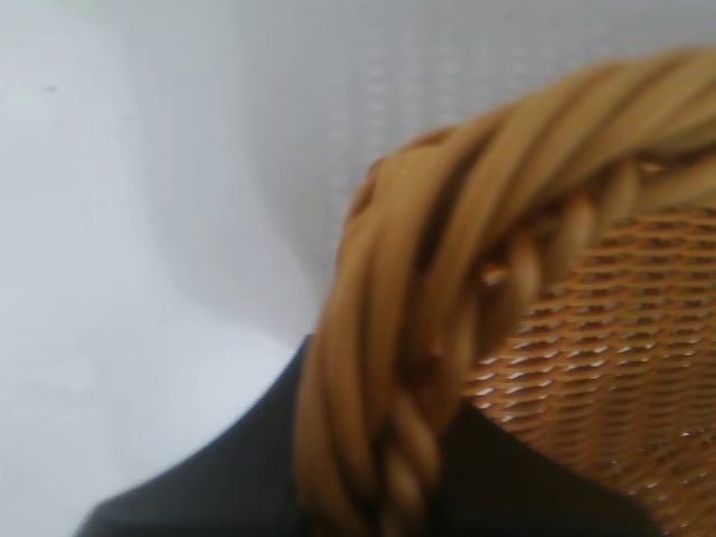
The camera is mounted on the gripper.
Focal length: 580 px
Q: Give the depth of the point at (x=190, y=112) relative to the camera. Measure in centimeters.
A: 17.5 cm.
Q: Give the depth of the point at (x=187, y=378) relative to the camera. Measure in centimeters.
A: 21.3 cm.
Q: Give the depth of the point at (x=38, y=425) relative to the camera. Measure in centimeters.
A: 20.5 cm.
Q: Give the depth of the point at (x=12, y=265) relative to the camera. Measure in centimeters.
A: 18.0 cm.
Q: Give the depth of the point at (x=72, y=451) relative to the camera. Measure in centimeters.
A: 21.3 cm.
